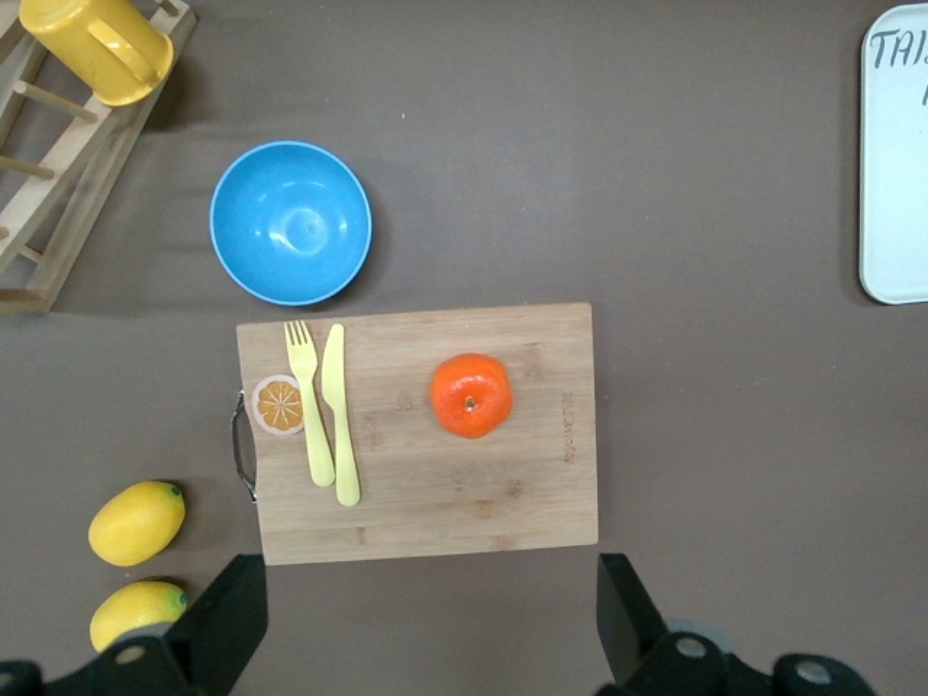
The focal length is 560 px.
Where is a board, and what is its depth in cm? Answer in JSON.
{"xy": [421, 493], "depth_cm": 54.2}
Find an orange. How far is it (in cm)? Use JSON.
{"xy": [471, 395], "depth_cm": 47.3}
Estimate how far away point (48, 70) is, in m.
0.500
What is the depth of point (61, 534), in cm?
55.5
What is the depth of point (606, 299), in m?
0.535
